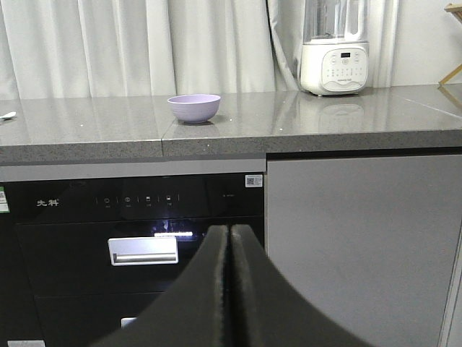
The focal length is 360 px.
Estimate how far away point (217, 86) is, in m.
1.36
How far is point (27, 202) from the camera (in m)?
0.83
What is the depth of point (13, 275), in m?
0.89
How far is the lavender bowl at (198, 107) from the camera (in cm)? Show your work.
Real size ≈ 11.2 cm
Edge pixels: (172, 110), (218, 106)
Size in the image = √((218 - 172)² + (110 - 106)²) = 46 px
Depth = focal length · real size / size in the image = 360 · 11.2 / 46 = 87.7 cm
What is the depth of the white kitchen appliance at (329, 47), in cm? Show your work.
Real size ≈ 20.5 cm
Edge pixels: (302, 47), (368, 47)
Size in the image = 368 - 302 = 66 px
Depth = focal length · real size / size in the image = 360 · 20.5 / 66 = 111.8 cm
